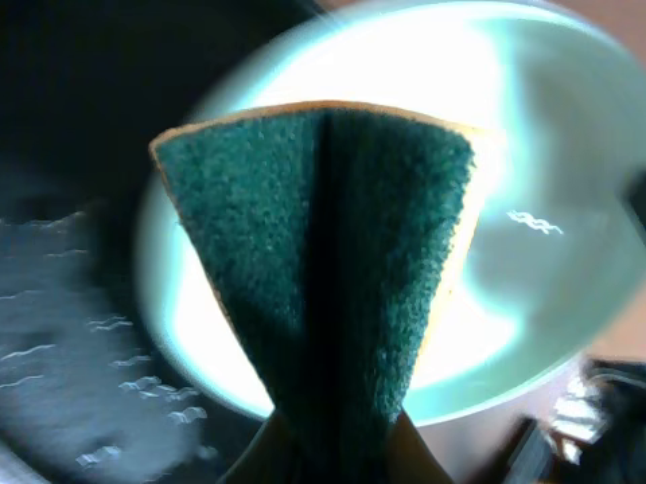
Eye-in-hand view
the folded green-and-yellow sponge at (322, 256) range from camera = 7 cm
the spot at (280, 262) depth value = 6 cm
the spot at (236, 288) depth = 6 cm
